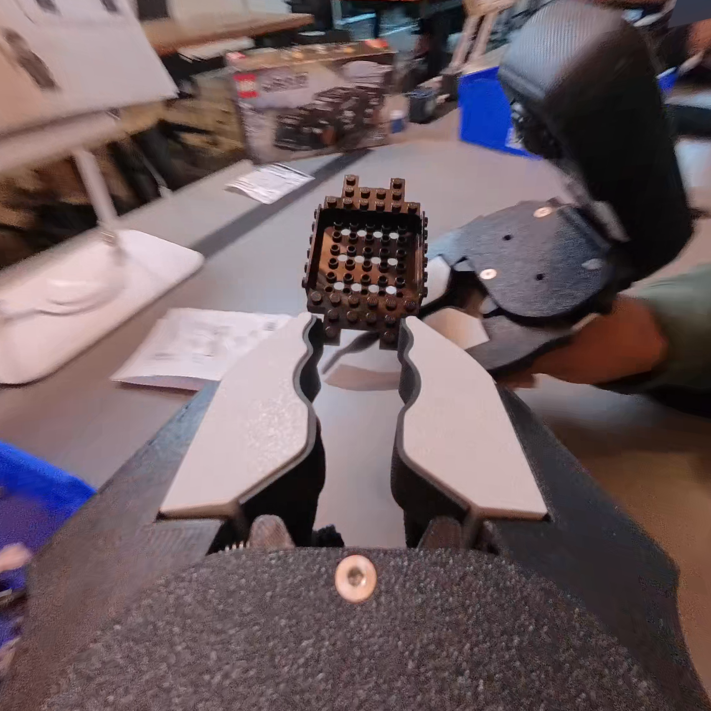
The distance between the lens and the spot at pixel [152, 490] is 0.066 metres.
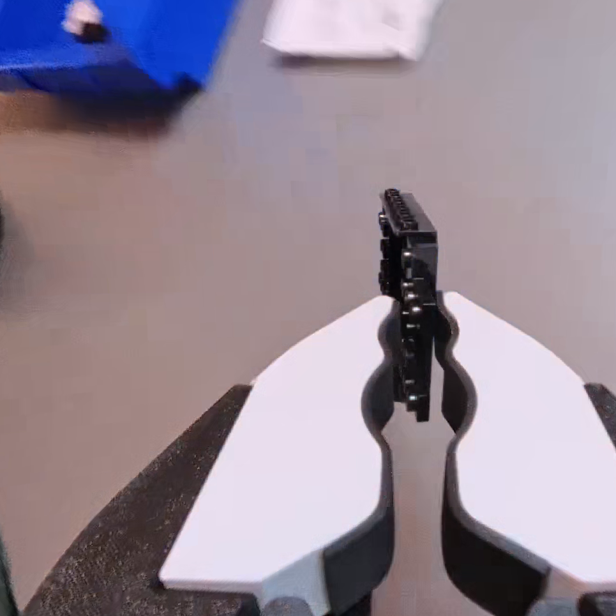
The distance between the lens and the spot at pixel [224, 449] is 0.086 metres.
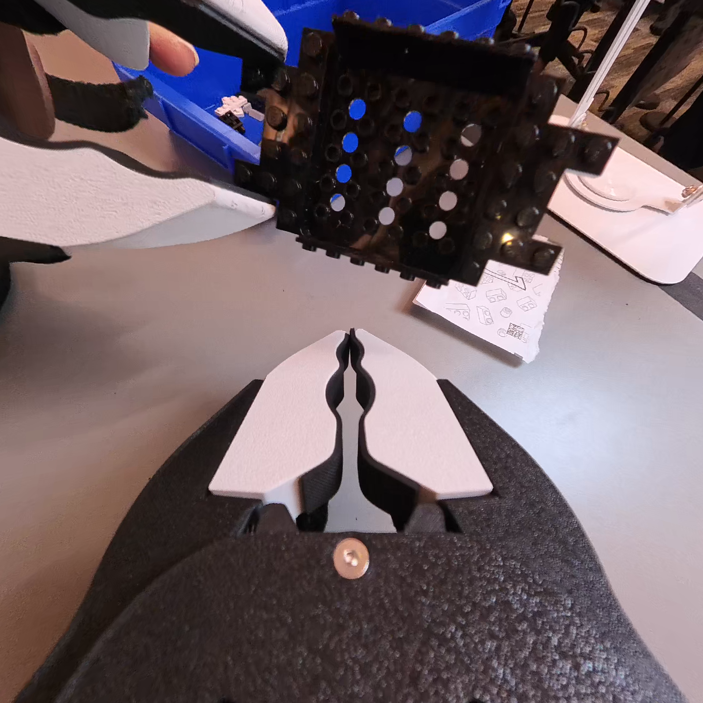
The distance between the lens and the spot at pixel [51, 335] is 0.194 metres.
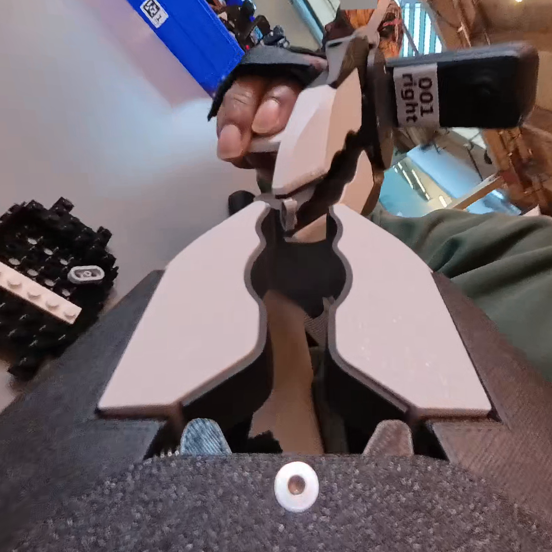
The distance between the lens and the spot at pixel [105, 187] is 0.248 metres.
